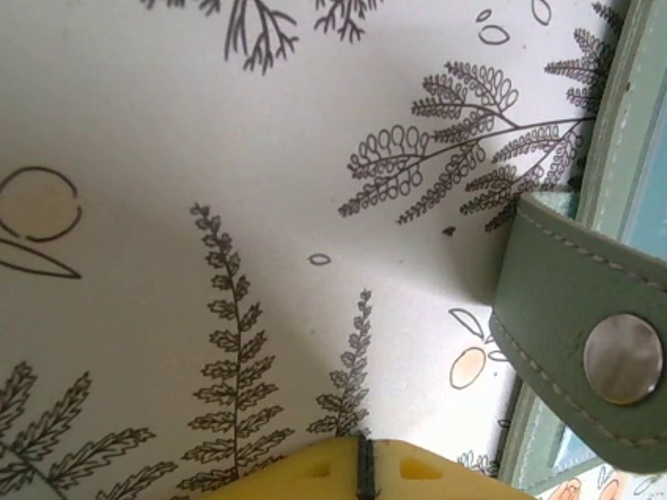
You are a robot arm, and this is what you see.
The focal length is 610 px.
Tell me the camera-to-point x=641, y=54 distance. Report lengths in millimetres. around 96 millimetres
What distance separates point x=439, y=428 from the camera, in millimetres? around 105 millimetres
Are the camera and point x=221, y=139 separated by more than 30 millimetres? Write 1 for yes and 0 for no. 1
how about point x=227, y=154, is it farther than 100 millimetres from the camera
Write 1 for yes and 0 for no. 0
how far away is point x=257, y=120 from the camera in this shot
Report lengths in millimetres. around 67 millimetres
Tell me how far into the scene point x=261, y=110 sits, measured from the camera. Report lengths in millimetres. around 67 millimetres
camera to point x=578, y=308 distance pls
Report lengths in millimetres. around 79 millimetres
